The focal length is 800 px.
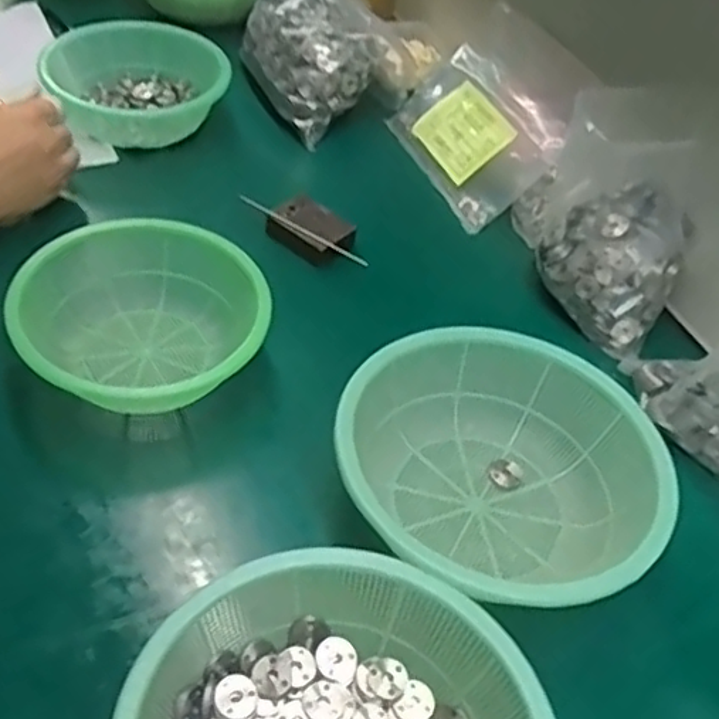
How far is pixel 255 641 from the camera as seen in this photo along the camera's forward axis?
0.402 m

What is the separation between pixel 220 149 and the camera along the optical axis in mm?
754

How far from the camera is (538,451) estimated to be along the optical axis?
53.1cm

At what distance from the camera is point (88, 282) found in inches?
21.96

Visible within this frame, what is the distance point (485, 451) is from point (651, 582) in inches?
4.99

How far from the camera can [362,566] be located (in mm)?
388

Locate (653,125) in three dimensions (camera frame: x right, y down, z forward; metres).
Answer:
(0.198, -0.157, 0.569)

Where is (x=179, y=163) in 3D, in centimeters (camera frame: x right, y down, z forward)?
(-16.8, -18.1, 74.4)

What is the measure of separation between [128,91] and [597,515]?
0.573m

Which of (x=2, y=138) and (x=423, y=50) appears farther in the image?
(x=423, y=50)

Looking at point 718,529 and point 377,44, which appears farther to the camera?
point 377,44

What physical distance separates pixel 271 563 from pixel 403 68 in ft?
1.860

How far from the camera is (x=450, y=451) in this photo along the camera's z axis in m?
0.524

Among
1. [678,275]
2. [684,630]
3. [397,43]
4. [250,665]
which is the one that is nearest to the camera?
[250,665]

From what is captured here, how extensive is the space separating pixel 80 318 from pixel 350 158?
1.090ft

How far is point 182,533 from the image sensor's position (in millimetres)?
454

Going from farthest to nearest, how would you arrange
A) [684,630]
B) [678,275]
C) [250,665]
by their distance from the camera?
[678,275] > [684,630] > [250,665]

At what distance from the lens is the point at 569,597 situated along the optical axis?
0.392 metres

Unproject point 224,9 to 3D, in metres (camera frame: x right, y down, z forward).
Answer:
(-0.157, -0.403, 0.940)

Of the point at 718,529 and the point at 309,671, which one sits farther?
the point at 718,529

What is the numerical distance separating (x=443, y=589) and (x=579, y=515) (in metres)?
0.155

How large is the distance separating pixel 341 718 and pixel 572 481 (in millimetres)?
220

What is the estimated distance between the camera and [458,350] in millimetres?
528
